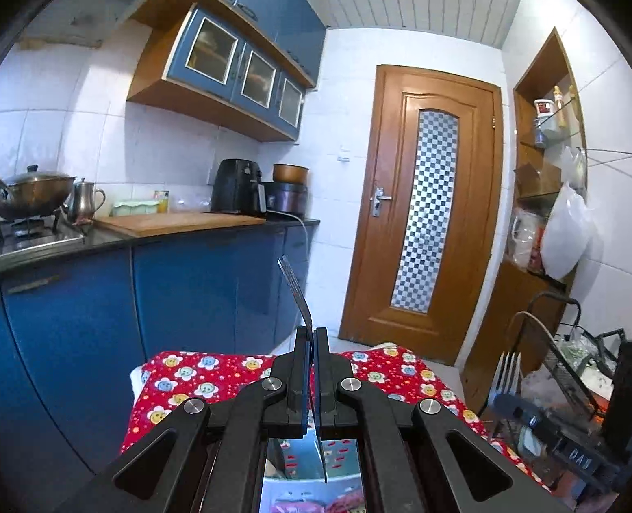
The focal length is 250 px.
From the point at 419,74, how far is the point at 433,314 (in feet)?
5.224

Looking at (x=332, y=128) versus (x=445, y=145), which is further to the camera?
(x=332, y=128)

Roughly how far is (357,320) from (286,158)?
120.8 cm

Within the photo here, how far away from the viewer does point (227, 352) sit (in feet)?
3.239

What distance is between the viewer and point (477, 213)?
50.13 inches

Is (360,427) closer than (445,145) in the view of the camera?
Yes

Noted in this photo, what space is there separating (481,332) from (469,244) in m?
0.538

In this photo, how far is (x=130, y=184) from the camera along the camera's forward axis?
851 mm

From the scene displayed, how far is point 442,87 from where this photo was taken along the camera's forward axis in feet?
3.926

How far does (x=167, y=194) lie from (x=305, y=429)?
122.9 centimetres

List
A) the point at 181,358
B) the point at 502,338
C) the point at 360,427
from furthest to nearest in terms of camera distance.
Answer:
the point at 502,338
the point at 181,358
the point at 360,427

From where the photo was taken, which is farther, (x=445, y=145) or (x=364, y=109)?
(x=364, y=109)

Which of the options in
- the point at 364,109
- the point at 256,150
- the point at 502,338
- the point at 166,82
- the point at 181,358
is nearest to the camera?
the point at 181,358

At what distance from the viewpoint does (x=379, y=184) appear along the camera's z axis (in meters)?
1.454

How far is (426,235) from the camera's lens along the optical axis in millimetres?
1414

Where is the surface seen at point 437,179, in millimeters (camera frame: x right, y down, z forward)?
(726, -471, 1338)

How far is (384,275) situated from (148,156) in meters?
1.470

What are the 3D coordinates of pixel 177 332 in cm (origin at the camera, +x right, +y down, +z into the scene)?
(-45.1, 24.3, 70.0)

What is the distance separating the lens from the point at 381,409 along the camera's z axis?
64 mm

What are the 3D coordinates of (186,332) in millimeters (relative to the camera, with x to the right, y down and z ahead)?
(-436, 251, 737)

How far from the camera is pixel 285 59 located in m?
1.092

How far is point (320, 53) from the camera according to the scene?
4.555ft

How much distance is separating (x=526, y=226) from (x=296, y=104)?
1542 millimetres
